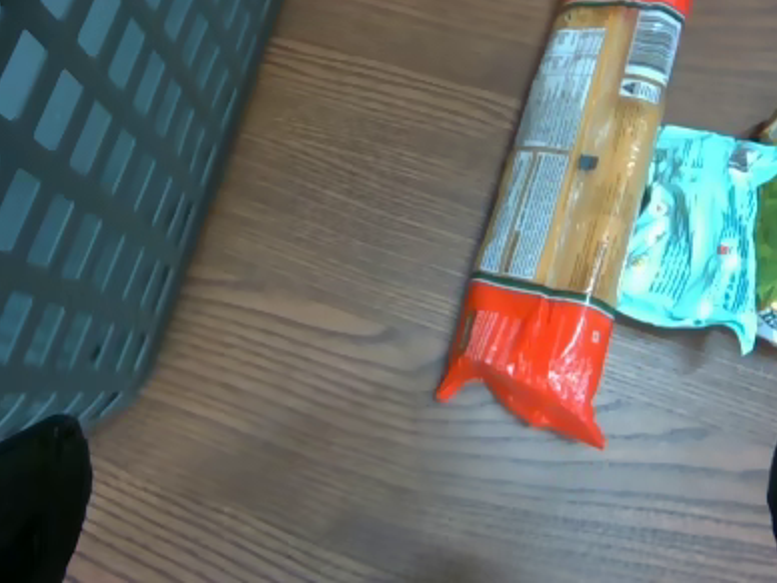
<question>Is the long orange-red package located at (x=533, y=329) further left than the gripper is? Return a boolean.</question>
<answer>false</answer>
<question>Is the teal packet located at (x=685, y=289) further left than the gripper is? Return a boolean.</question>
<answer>false</answer>
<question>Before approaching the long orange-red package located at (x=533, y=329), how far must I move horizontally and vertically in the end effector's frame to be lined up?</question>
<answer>5.7 cm to the right, 11.9 cm down</answer>
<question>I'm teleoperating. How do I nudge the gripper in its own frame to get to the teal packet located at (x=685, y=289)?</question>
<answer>14.1 cm to the right, 10.9 cm down, 22.2 cm forward</answer>
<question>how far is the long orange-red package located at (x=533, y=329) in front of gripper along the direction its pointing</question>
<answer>19.9 cm</answer>
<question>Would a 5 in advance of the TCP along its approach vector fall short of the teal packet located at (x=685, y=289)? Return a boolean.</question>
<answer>true</answer>
